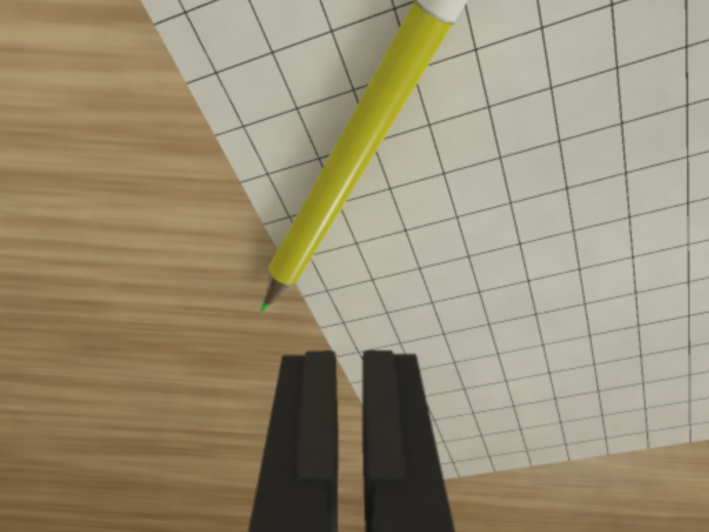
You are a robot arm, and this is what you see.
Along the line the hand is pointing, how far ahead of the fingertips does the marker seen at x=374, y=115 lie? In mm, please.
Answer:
86 millimetres.
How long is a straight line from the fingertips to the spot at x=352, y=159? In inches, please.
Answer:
3.4 inches.
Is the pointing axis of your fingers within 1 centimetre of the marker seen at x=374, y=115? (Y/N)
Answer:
N.
